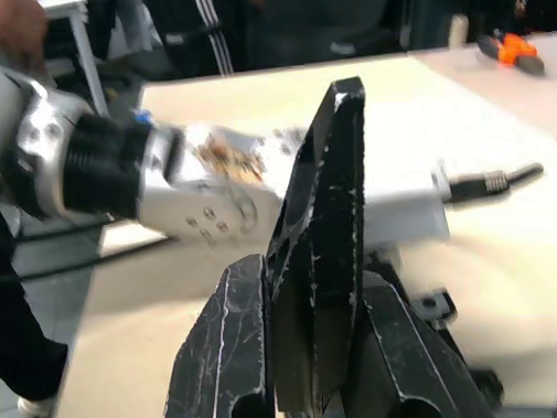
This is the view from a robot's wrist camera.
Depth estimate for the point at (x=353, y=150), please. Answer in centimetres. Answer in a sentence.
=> In camera coordinates, the point at (x=353, y=150) has a depth of 6.7 centimetres.
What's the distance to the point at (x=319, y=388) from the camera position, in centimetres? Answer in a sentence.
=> The depth of the point at (x=319, y=388) is 7.4 centimetres.
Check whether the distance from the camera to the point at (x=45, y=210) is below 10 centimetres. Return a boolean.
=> False
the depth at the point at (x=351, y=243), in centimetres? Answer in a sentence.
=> The distance from the camera to the point at (x=351, y=243) is 6.6 centimetres.
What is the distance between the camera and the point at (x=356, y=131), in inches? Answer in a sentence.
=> Measured from the camera, the point at (x=356, y=131) is 2.6 inches away.
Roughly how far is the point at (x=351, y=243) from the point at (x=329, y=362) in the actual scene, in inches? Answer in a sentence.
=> The direct distance between the point at (x=351, y=243) and the point at (x=329, y=362) works out to 0.8 inches.
